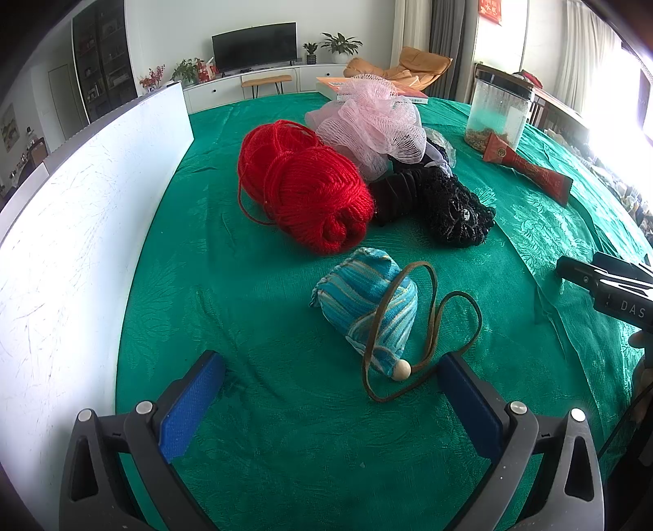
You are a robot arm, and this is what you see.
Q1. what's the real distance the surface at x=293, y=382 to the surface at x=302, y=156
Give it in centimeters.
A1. 11.3 cm

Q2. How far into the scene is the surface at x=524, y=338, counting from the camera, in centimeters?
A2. 11.4 cm

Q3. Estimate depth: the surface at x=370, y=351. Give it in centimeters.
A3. 9.6 cm

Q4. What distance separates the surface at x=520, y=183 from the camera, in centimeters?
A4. 22.5 cm

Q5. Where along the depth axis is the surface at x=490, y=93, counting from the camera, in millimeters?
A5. 201 mm

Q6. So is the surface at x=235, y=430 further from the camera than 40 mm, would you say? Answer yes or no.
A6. yes

